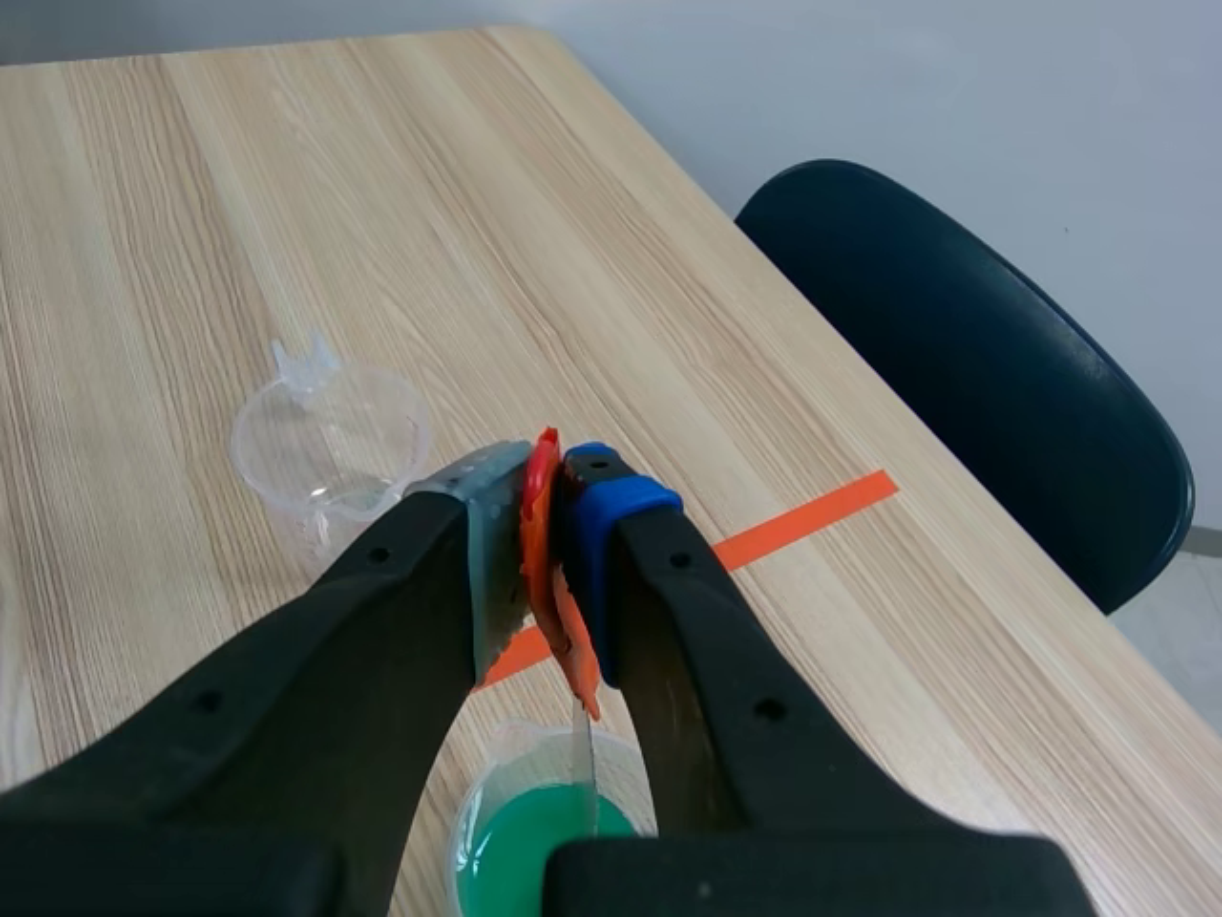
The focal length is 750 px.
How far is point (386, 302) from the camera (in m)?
0.54
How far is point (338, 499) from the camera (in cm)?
43.7
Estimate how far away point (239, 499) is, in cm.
42.6
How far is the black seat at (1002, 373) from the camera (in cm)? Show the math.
True size ≈ 40.8 cm
Endpoints: (804, 164), (1172, 554)
Size in the image = √((1172 − 804)² + (554 − 164)²) = 536 px
Depth = focal length × true size / size in the image = 750 × 40.8 / 536 = 57.1 cm
